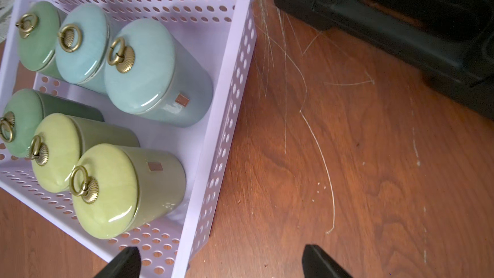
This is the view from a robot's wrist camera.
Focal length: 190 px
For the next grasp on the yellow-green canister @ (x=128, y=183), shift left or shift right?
Left, no doubt.

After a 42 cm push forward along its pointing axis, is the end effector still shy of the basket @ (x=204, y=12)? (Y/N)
N

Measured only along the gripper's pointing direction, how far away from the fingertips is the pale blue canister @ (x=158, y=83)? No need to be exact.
The pale blue canister @ (x=158, y=83) is 10 cm ahead.

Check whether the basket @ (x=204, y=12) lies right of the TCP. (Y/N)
N

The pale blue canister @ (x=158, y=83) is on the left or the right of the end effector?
The pale blue canister @ (x=158, y=83)? left.

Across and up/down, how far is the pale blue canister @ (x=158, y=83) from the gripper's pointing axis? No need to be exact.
In gripper coordinates, pointing the fingers straight at the pale blue canister @ (x=158, y=83) calls for a shift of 5 cm to the left and 6 cm up.

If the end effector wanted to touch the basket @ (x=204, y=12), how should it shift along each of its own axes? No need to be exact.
In the gripper frame, the offset from the fingertips to the basket @ (x=204, y=12) is 2 cm to the left, 12 cm up and 19 cm forward.

